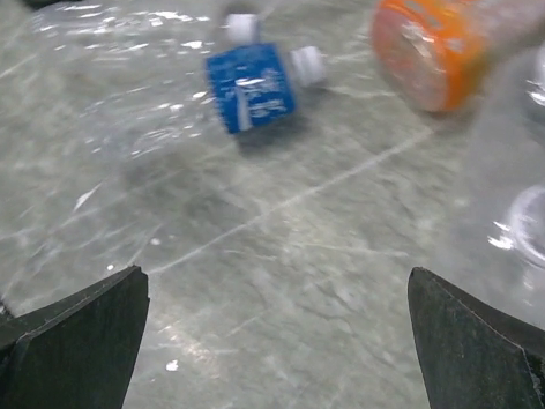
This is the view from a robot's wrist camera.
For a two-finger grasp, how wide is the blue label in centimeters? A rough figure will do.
About 6 cm across.
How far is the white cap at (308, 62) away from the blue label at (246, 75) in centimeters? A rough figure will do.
Around 5 cm, point to point.
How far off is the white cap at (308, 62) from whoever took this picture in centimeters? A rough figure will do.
About 38 cm.
